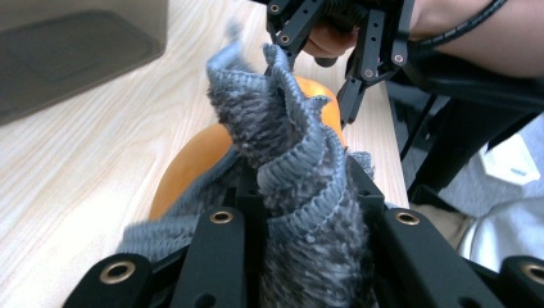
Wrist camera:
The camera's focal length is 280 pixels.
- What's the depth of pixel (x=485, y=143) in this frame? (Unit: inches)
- Around 16.9 in.
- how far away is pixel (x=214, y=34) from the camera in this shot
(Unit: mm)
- Around 365 mm.
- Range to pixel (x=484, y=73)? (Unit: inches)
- Around 13.2 in.
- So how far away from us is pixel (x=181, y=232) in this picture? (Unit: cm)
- Around 9.3 cm.
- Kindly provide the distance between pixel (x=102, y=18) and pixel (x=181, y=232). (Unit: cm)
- Around 23.4 cm.
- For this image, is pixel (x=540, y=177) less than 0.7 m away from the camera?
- No.
